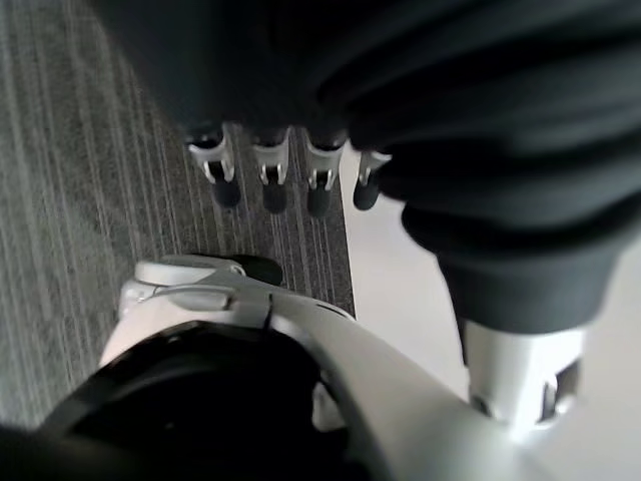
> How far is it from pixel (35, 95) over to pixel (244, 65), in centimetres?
68.6 centimetres
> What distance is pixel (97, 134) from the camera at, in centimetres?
53.3 centimetres
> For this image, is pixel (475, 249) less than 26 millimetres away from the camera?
No
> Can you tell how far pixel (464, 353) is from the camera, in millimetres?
80 millimetres
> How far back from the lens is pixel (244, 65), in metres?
0.061 metres
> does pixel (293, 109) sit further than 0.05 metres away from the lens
Yes
